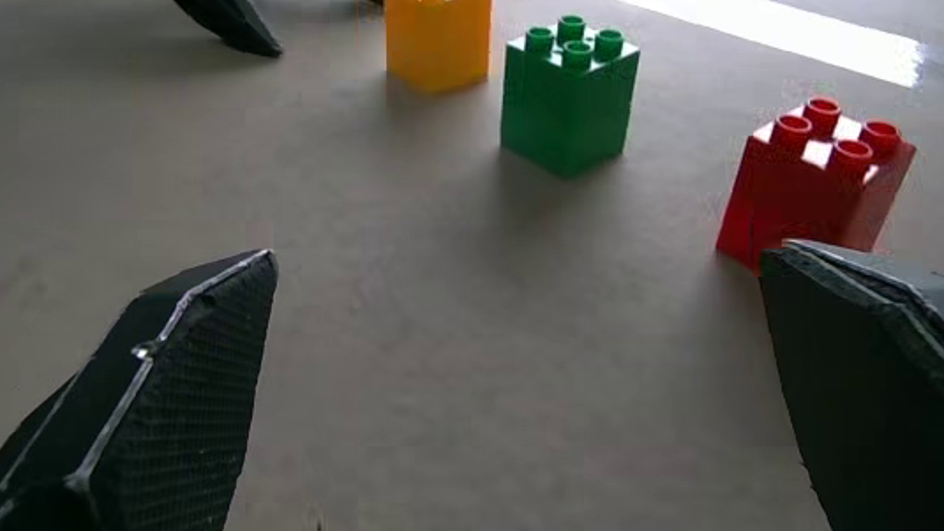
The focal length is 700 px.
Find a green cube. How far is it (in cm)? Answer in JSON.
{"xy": [570, 78], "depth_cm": 21.1}
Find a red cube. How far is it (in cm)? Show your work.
Location: (821, 173)
Opposite edges: (741, 164), (882, 221)
Span in the image = sqrt((882 - 741)^2 + (221 - 164)^2) = 152 px
Physical span ≈ 3.8 cm
Distance = focal length * physical span / span in the image = 700 * 3.8 / 152 = 17.5 cm
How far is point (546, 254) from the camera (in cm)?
19.3
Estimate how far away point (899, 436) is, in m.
0.067
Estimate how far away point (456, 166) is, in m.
0.230
